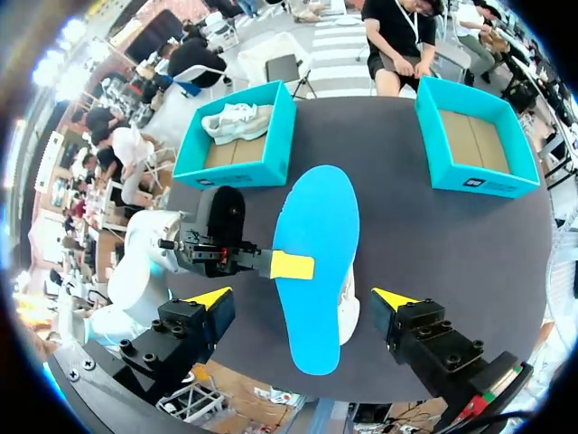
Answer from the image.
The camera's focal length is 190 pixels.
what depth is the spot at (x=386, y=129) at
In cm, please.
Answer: 47.6 centimeters.
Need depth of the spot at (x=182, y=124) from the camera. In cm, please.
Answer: 212.3 centimeters.
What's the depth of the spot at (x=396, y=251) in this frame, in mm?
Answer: 422 millimeters.
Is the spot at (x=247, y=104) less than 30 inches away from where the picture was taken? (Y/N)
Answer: Y.
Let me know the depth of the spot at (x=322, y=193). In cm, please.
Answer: 20.1 centimeters.
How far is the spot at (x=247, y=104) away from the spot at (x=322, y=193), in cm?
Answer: 54.1 centimeters.
